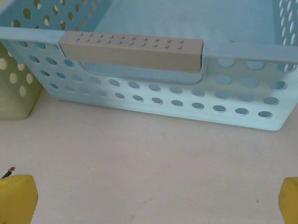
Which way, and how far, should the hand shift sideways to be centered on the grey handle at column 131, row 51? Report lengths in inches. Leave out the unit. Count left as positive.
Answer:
+0.5
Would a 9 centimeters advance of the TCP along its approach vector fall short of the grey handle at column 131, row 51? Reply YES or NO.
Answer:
NO
